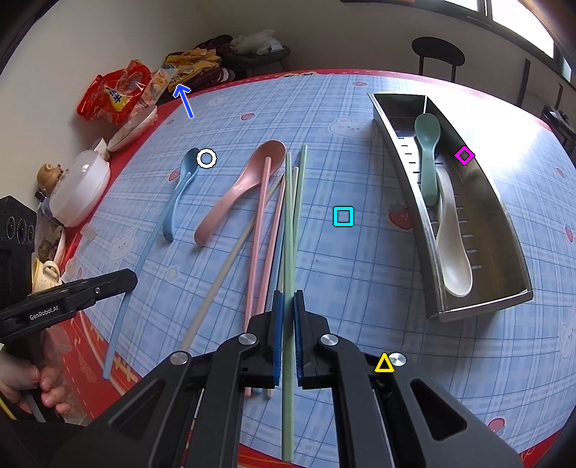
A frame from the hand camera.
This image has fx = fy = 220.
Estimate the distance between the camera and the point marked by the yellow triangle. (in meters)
0.066 m

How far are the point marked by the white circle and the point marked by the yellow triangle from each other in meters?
0.333 m

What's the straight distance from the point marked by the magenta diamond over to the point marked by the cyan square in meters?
0.157 m

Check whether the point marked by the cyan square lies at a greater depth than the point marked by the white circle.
No

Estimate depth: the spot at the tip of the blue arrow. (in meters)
0.609 m

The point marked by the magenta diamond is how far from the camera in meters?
0.166 m

